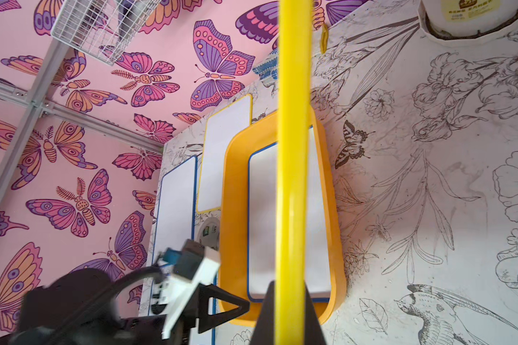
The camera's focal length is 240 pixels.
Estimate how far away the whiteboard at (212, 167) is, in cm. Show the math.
Physical size ≈ 32.4 cm
Edge pixels: (197, 210), (236, 101)
Size in the image = √((236 - 197)² + (210 - 101)²) = 116 px
Distance = focal length × physical size / size in the image = 240 × 32.4 / 116 = 67.0 cm
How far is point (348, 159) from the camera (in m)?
0.445
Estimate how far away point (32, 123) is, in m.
0.710
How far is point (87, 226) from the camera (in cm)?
76.7
